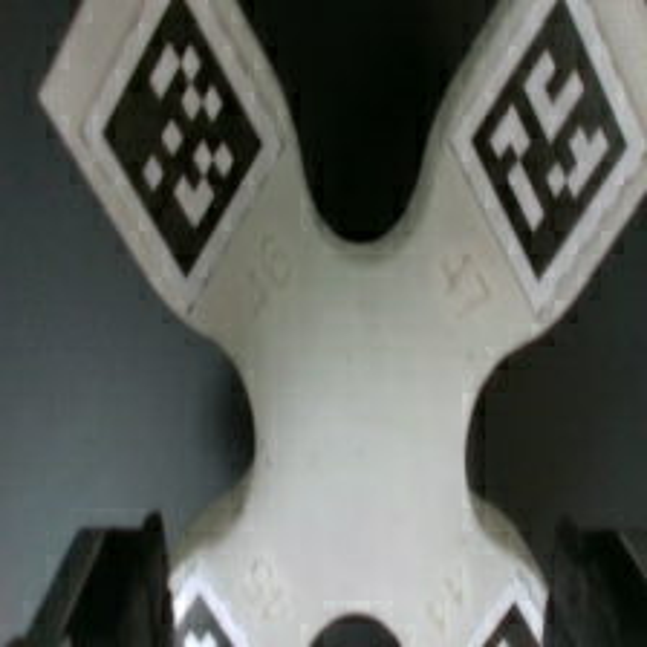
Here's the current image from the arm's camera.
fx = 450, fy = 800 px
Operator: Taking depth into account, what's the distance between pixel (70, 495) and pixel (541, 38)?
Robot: Approximately 0.136 metres.
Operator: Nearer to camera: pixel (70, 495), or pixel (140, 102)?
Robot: Pixel (140, 102).
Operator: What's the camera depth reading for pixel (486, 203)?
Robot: Approximately 0.082 metres.
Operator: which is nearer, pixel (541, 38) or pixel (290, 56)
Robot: Pixel (541, 38).
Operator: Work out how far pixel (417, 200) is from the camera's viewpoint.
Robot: Approximately 0.089 metres.
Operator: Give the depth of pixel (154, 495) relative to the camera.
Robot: Approximately 0.133 metres.
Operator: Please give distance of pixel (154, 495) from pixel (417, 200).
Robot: Approximately 0.091 metres.
